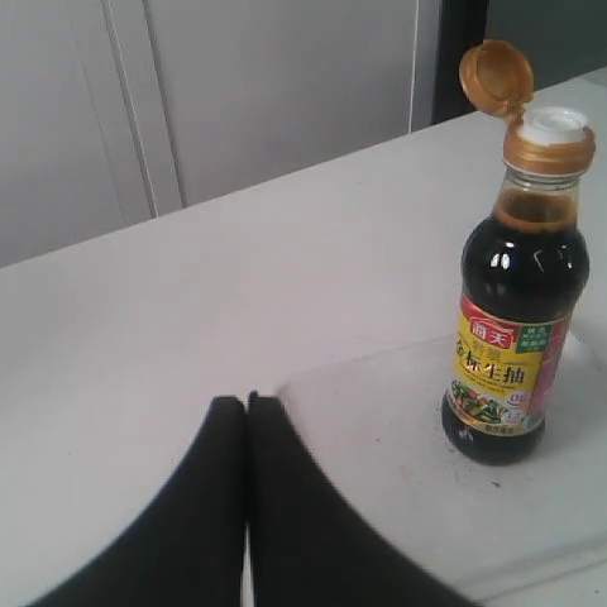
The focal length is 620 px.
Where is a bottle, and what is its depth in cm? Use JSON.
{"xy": [525, 258], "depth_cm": 33.5}
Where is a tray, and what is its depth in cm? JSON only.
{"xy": [497, 531], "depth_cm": 38.4}
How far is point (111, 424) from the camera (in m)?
0.497
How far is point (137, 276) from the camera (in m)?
0.656
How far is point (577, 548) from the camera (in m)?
0.369
